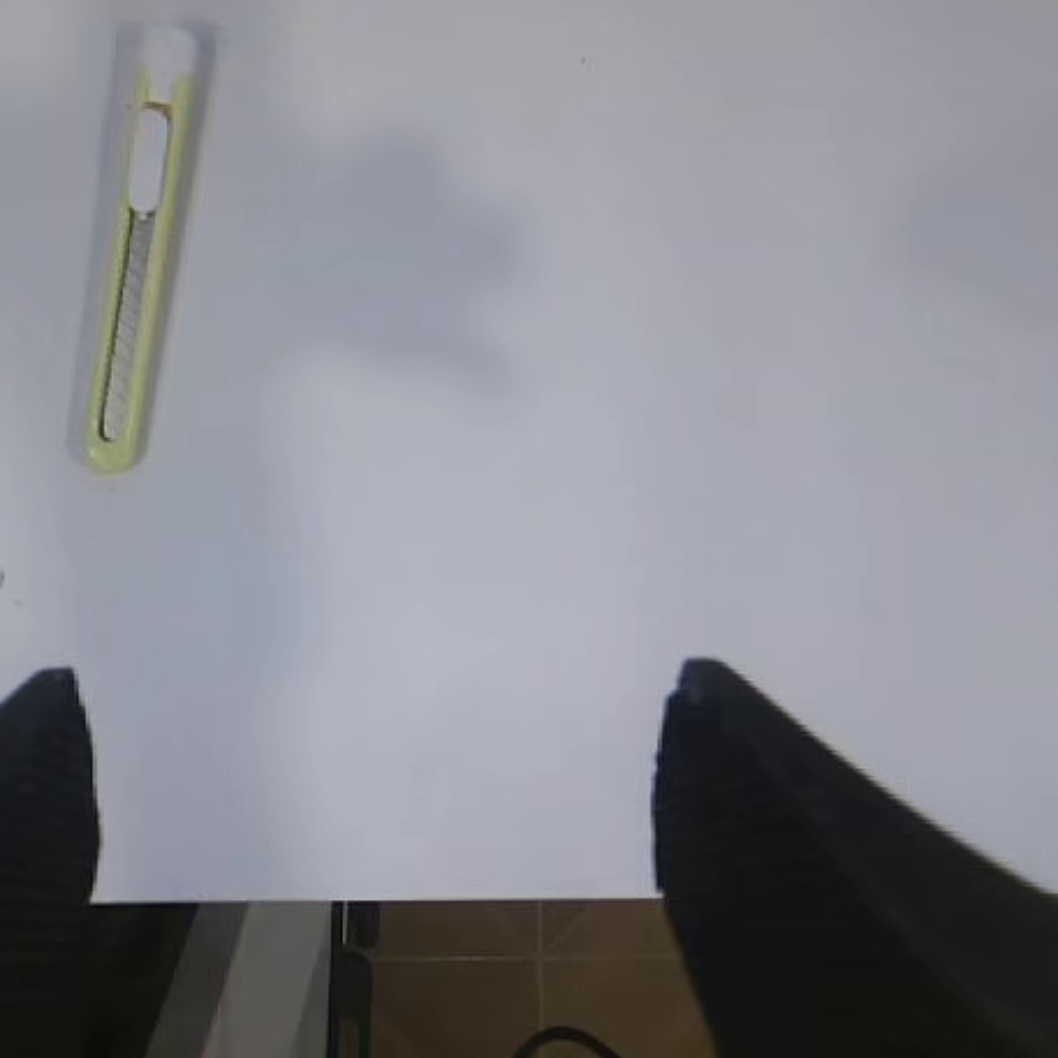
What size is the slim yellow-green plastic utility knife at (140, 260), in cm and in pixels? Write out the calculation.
Actual size ≈ 12.6 cm
Edge pixels: (113, 471), (171, 28)
Size in pixels = √((171 - 113)² + (471 - 28)²) = 447 px
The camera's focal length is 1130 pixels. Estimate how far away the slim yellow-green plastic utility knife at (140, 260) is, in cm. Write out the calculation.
Distance from the camera = focal length × actual size / size in pixels = 1130 × 12.6 / 447 = 31.9 cm
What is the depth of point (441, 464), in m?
0.33
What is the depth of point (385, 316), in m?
0.33
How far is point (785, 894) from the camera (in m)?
0.09
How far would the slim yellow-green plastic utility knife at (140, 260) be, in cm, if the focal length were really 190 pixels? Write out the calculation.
Distance from the camera = focal length × actual size / size in pixels = 190 × 12.6 / 447 = 5.4 cm
